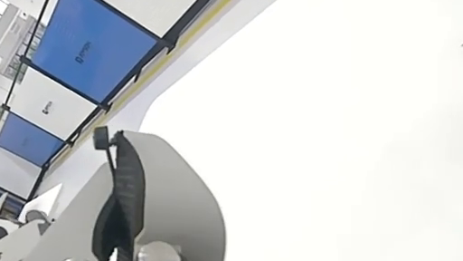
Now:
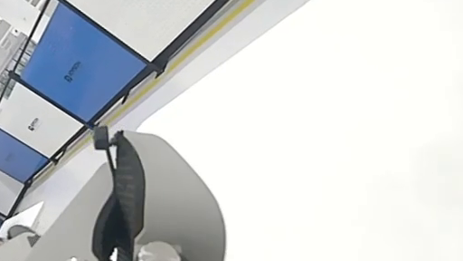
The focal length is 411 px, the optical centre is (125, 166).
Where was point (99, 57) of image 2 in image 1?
[109, 36]
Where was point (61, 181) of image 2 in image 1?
[78, 163]
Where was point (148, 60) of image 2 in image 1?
[159, 36]
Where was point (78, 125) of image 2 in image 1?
[91, 106]
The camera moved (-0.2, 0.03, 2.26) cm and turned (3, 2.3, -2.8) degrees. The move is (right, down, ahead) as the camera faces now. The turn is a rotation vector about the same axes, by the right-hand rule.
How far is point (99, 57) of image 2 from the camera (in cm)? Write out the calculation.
Same point in image 1: (109, 36)
Lens distortion: small
Corrected for the turn = (109, 36) rotated by (-3, -2.3, 2.8) degrees = (99, 58)
Parallax in y = 58 − 57 = 1 px, too small to triangulate
Estimated depth ≈ 316.1 cm
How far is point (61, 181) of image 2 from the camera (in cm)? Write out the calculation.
Same point in image 1: (78, 163)
Lens distortion: small
Corrected for the turn = (78, 163) rotated by (-3, -2.3, 2.8) degrees = (61, 182)
Parallax in y = 182 − 181 = 1 px, too small to triangulate
Estimated depth ≈ 394.5 cm
